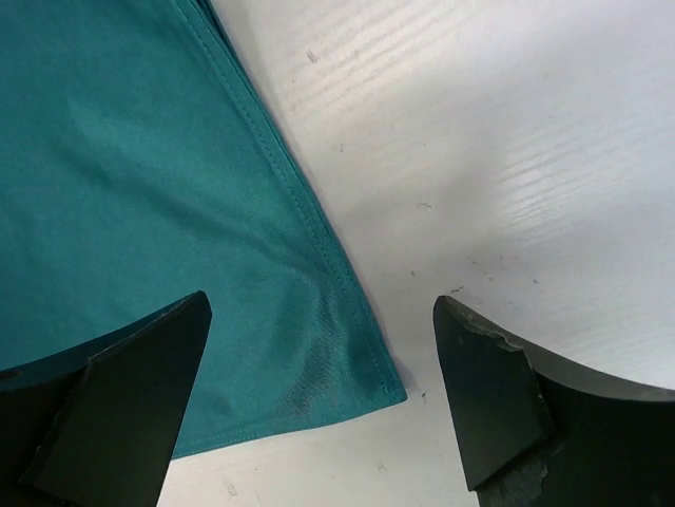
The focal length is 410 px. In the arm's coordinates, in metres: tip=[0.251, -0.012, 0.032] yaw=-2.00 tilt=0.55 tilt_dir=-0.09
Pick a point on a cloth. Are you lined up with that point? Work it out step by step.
Cloth: at (153, 187)
Where the gripper would land: (335, 277)
Offset right in the picture ≈ -0.078 m
Offset up in the picture ≈ 0.034 m
Picture right, in the arm's axes = (cos(yaw), sin(yaw)) = (cos(-2.00), sin(-2.00)) = (-0.416, -0.909)
Picture up, in the arm's axes = (-sin(yaw), cos(yaw)) = (0.909, -0.416)
Move = offset right · picture right + offset up · picture up = -0.078 · (-0.416, -0.909) + 0.034 · (0.909, -0.416) = (0.063, 0.057) m
Target = tip + move = (0.251, -0.012) + (0.063, 0.057) = (0.314, 0.045) m
Distance to move = √(0.063² + 0.057²) = 0.085 m
Lined up (within 0.02 m)? 0.085 ≥ 0.02, so no
